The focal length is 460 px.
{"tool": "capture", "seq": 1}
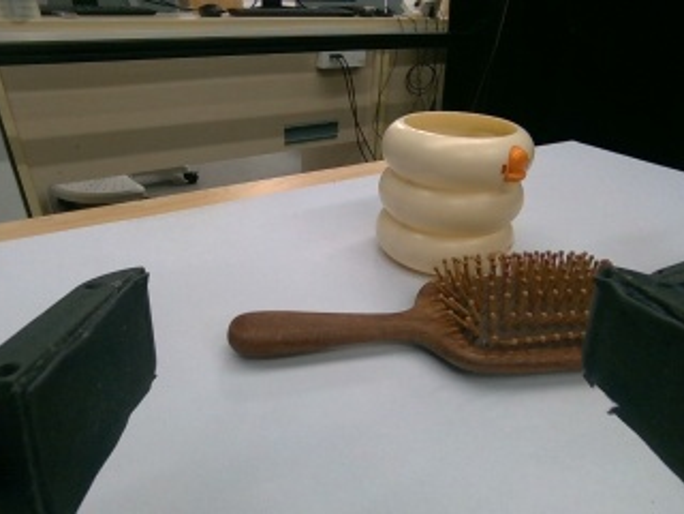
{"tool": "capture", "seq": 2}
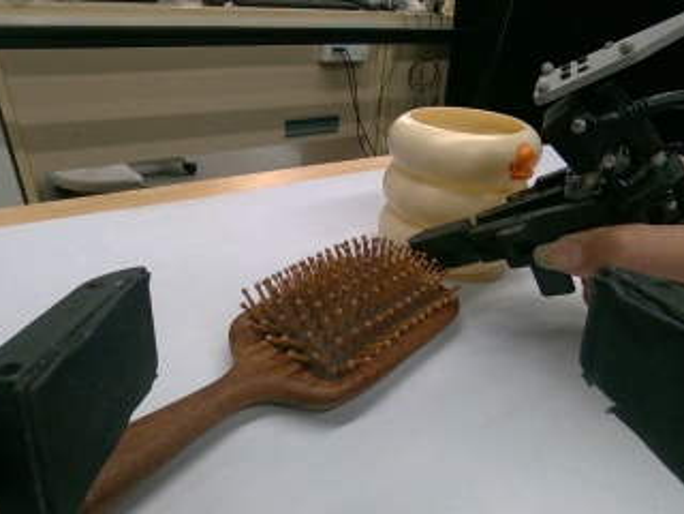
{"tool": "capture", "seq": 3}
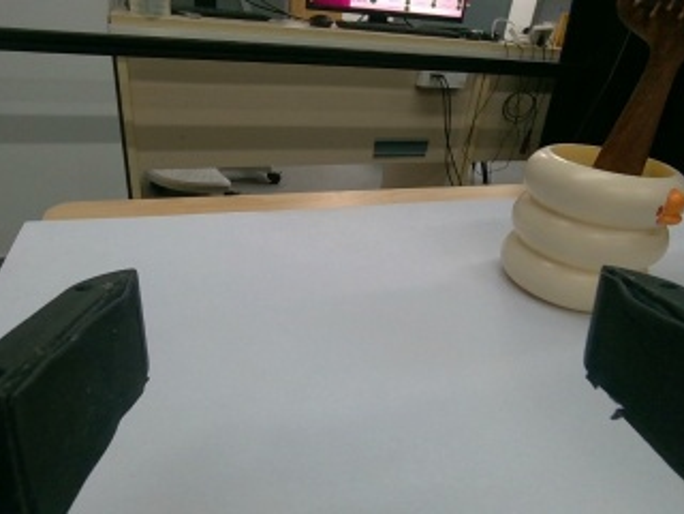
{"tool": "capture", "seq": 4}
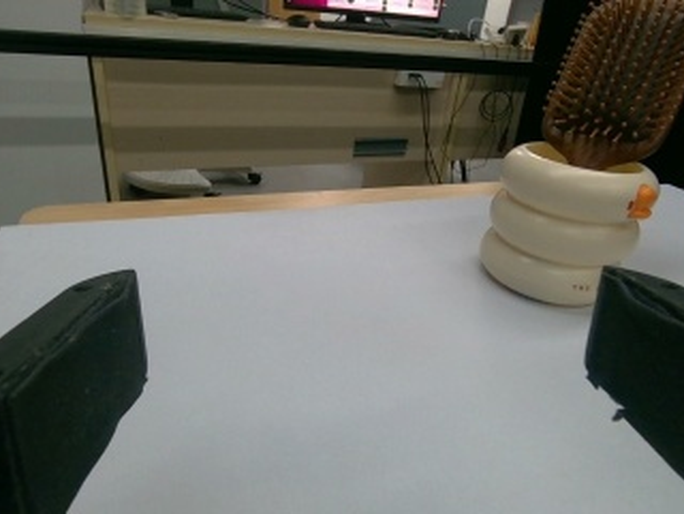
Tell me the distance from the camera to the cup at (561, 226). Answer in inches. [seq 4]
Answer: 12.4
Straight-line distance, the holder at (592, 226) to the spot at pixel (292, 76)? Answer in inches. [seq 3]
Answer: 48.2
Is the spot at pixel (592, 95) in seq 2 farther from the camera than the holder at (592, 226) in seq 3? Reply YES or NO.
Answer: NO.
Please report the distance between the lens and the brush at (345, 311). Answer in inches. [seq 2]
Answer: 9.1
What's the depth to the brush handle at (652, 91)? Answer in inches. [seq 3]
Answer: 12.3
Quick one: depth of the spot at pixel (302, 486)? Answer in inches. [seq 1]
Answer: 7.2
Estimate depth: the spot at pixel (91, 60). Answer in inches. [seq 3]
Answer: 44.7
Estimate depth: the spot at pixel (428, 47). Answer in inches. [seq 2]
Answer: 66.0
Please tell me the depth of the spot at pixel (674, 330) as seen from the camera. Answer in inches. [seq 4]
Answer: 2.9
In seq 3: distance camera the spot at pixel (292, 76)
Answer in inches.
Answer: 53.9
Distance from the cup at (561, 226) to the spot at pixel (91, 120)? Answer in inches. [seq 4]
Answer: 49.4
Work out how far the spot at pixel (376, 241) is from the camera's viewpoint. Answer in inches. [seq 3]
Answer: 15.8
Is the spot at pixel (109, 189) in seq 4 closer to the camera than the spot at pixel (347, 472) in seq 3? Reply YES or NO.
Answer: NO.
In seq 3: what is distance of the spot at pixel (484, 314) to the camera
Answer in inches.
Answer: 12.5
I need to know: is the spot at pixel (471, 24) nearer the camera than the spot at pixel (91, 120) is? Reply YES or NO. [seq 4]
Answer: NO.
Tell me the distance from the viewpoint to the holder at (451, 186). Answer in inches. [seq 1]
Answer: 11.7
